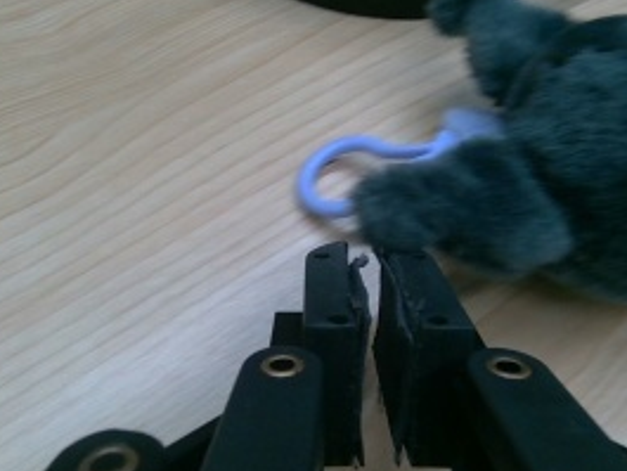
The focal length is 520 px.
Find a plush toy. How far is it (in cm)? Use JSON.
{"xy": [606, 173], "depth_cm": 9.4}
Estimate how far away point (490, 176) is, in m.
0.101
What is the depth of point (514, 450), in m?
0.056
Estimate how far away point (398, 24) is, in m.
0.181
